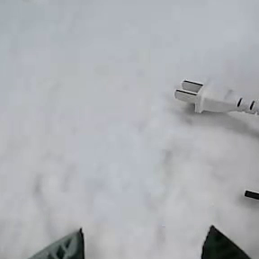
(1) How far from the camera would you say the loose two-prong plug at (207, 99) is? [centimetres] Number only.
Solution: 24.5
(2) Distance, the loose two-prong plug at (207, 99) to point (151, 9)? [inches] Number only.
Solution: 4.3
